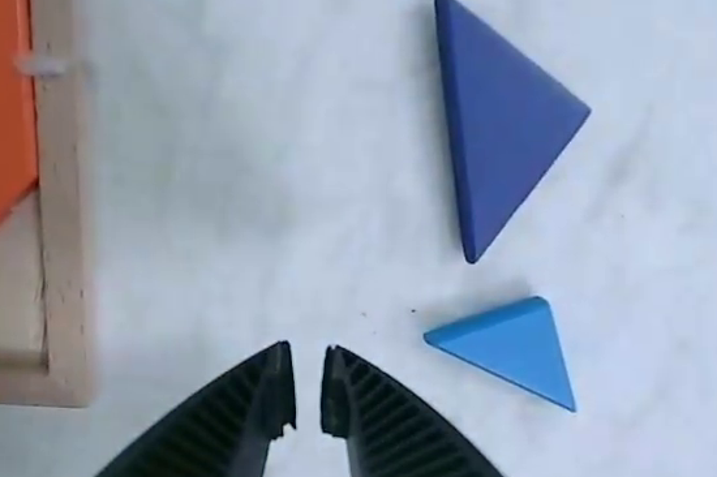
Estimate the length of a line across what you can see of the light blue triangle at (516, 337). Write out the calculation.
True size ≈ 2.4 cm
Edges: (498, 376), (536, 296)
Apparent size = √((536 - 498)² + (376 - 296)²) = 89 px
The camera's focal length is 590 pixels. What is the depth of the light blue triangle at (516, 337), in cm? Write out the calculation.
Distance from the camera = focal length · true size / apparent size = 590 · 2.4 / 89 = 15.9 cm
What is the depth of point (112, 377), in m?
0.168
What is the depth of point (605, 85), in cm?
15.2
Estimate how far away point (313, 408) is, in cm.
17.2
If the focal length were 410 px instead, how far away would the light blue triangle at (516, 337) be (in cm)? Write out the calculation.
Distance from the camera = focal length · true size / apparent size = 410 · 2.4 / 89 = 11.1 cm
